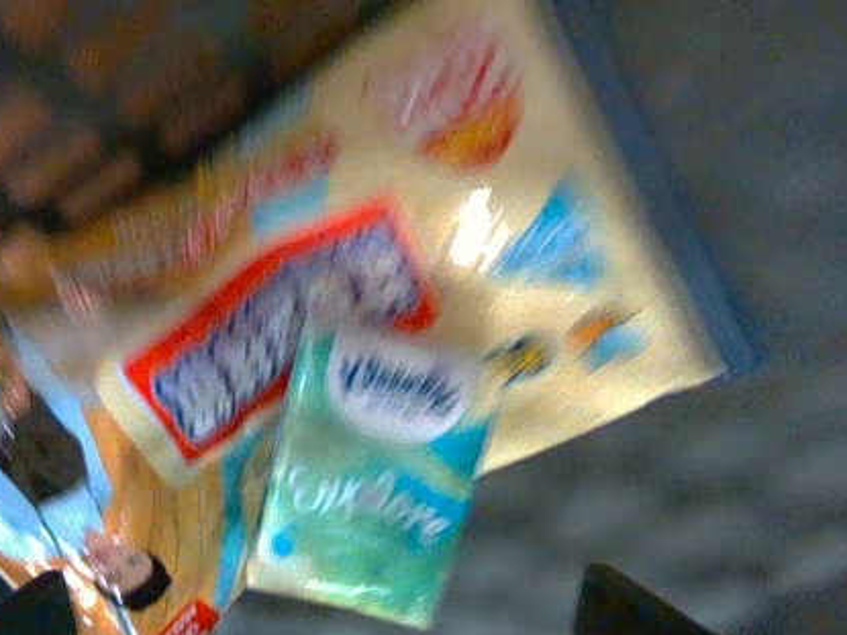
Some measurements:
What's the remaining forward stroke to the white label at [399, 388]? Tell me briefly. Answer: Approx. 7.3 cm.
Does the direction the gripper faces take it within 4.3 cm of the white label at [399, 388]? Answer: yes
